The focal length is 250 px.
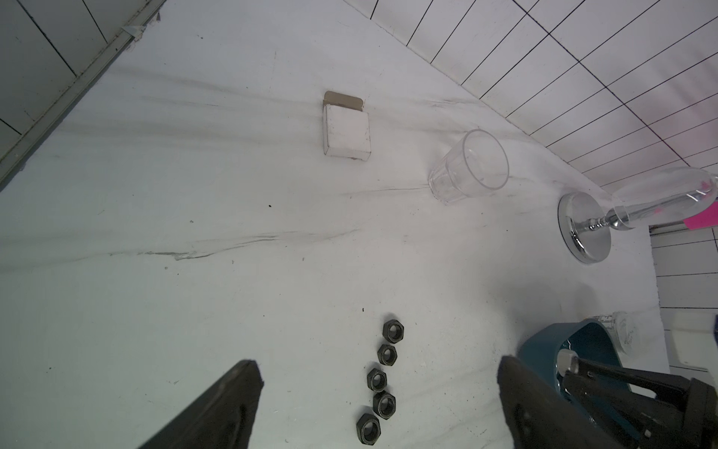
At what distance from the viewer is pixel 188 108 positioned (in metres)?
0.28

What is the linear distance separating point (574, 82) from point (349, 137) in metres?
0.43

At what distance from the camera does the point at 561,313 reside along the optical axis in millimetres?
466

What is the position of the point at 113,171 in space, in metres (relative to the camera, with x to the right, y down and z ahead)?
(-0.247, -0.048, 0.243)

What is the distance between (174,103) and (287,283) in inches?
8.83

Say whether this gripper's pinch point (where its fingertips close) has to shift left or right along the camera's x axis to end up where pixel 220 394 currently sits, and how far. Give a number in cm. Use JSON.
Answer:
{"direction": "left", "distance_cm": 4.4}

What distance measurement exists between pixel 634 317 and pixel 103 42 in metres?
1.03

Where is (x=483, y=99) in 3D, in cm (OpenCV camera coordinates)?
(24.1, -24.7, 52.9)

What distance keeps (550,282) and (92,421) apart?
0.63 metres

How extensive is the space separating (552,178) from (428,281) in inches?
16.10

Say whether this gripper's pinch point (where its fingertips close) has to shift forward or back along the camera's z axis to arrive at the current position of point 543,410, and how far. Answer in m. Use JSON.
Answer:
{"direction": "back", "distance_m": 0.027}

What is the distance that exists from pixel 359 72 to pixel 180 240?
13.02 inches

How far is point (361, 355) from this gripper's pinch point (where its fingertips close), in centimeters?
22.6

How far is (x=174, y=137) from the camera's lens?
0.27 metres

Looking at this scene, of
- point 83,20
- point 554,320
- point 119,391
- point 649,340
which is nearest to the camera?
point 119,391

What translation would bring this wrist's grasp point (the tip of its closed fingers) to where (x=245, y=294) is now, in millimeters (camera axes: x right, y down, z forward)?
(-130, 18, 169)

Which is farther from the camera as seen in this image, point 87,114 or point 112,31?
point 112,31

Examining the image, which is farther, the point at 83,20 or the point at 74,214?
the point at 83,20

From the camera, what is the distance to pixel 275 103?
0.33 m

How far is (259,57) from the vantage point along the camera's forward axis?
1.089 feet

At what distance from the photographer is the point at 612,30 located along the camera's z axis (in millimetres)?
385

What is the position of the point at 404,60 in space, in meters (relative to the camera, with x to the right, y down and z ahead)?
(0.064, -0.273, 0.445)

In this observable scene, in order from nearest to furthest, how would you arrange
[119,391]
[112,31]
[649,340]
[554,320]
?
1. [119,391]
2. [112,31]
3. [554,320]
4. [649,340]

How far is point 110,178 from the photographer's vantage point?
0.24 m

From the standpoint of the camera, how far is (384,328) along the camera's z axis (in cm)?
31.6

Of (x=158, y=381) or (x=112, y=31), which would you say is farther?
(x=112, y=31)

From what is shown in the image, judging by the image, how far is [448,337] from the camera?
0.35m
